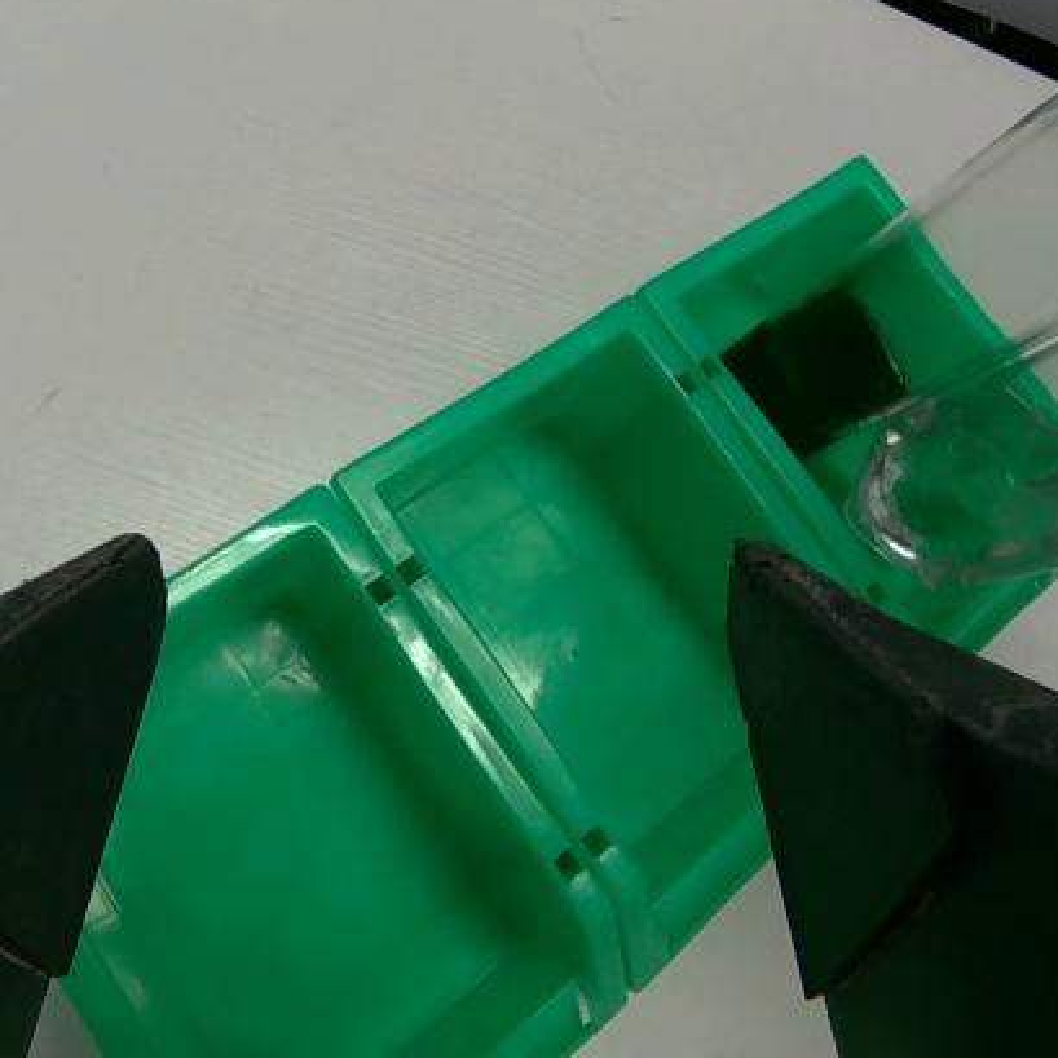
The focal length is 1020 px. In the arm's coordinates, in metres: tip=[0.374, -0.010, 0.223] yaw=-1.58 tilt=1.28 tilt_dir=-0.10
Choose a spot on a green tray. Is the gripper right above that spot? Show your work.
Green tray: pixel (441, 800)
Going straight down, the gripper lands at: (281, 720)
Gap right in the image ≈ 0.048 m
Gap up in the image ≈ -0.026 m
Image right, in the arm's axes = (cos(yaw), sin(yaw)) = (cos(-1.58), sin(-1.58)) = (-0.009, -1.000)
Image up, in the arm's axes = (-sin(yaw), cos(yaw)) = (1.000, -0.009)
Move = gap right * image right + gap up * image up = 0.048 * (-0.009, -1.000) + (-0.026) * (1.000, -0.009) = (-0.026, -0.048) m
Goal = tip + move = (0.374, -0.010) + (-0.026, -0.048) = (0.348, -0.058) m
Length of the move = sqrt((-0.026)^2 + (-0.048)^2) = 0.055 m
Lined up (within 0.02 m)? 0.055 >= 0.02, so no
